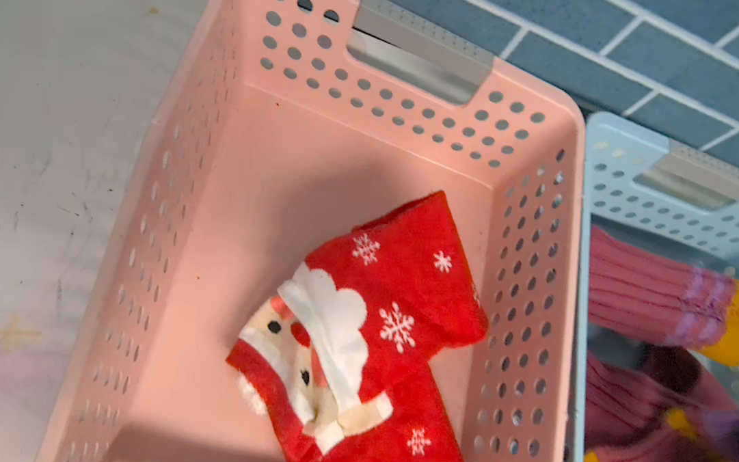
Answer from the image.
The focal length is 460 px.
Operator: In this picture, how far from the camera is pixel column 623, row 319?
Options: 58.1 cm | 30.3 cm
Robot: 30.3 cm
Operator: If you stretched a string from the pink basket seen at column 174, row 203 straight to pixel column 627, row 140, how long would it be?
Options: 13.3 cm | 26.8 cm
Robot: 26.8 cm
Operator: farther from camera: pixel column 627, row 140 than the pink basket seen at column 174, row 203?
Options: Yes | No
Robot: Yes
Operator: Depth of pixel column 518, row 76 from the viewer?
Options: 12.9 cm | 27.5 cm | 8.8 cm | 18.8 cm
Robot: 27.5 cm
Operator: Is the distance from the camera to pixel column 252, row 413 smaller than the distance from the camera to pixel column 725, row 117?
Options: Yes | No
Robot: Yes
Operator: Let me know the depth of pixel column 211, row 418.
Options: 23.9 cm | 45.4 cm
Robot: 23.9 cm
